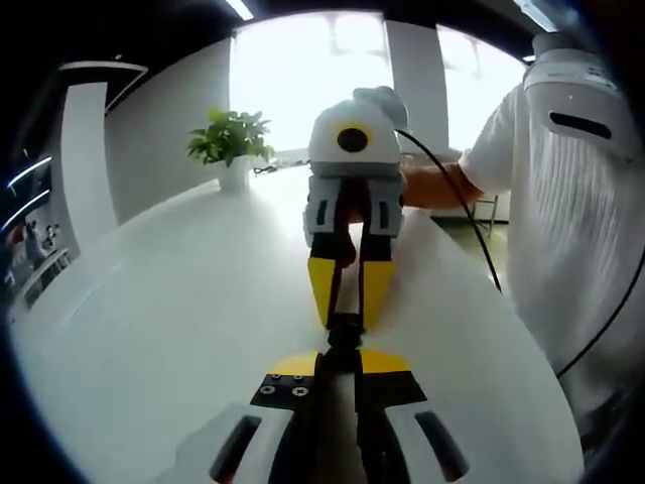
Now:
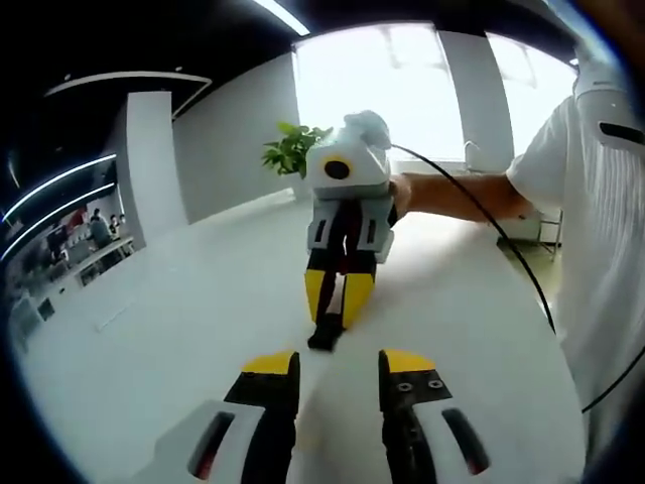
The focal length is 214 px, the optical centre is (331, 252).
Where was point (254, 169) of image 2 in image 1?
[180, 161]
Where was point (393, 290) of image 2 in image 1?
hidden
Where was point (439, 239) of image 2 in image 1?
hidden
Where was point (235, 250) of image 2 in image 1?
[157, 250]
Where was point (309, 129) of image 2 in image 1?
[237, 114]
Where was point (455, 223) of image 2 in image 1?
hidden
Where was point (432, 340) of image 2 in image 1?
[381, 336]
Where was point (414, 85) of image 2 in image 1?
[351, 72]
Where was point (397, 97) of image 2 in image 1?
[332, 84]
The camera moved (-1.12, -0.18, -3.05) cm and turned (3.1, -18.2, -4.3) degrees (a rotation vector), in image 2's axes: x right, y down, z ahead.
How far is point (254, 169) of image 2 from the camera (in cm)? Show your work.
Match in image 1: (180, 161)
Lens distortion: too large to triangulate
Estimated depth ≈ 211.9 cm
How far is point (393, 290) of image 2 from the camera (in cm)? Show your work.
Match in image 1: hidden, so can't triangulate
Estimated depth ≈ 21.4 cm
